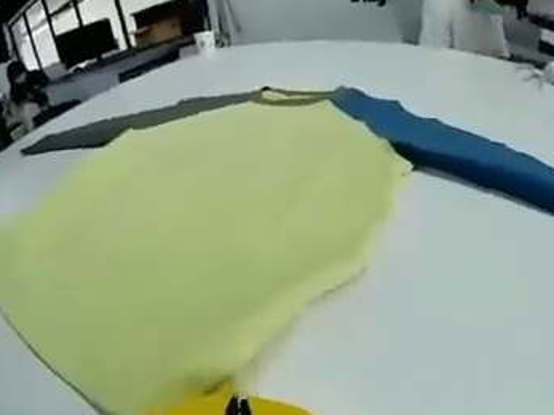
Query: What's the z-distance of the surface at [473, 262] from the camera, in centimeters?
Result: Somewhere near 18.1 cm.
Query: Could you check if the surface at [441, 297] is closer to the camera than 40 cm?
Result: Yes
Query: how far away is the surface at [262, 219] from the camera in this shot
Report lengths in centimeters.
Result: Somewhere near 21.8 cm.
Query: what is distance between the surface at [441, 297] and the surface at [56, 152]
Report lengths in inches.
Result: ~17.6 in
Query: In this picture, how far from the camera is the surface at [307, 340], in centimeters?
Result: It's 14.6 cm away.
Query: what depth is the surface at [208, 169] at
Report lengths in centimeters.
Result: 27.4 cm, roughly.
